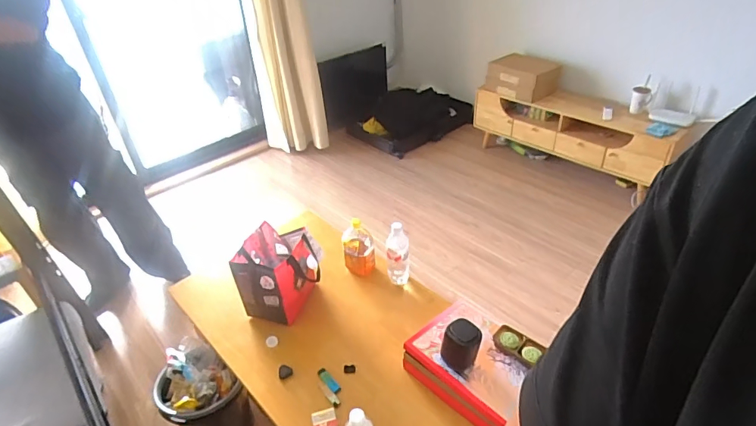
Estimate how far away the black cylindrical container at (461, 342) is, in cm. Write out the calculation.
Opposite edges: (468, 319), (451, 369)
True size ≈ 12.8 cm
Size in pixels = √((468 − 451)² + (369 − 319)²) = 53 px
Focal length ≈ 440 px
Depth = focal length × true size / size in pixels = 440 × 12.8 / 53 = 106.3 cm
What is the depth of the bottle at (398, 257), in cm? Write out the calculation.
Opposite edges: (397, 221), (397, 285)
True size ≈ 20.3 cm
Size in pixels = 285 − 221 = 64 px
Depth = focal length × true size / size in pixels = 440 × 20.3 / 64 = 139.6 cm
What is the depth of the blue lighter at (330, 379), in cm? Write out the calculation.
Opposite edges: (319, 369), (339, 391)
True size ≈ 7.9 cm
Size in pixels = √((339 − 319)² + (391 − 369)²) = 30 px
Depth = focal length × true size / size in pixels = 440 × 7.9 / 30 = 115.9 cm
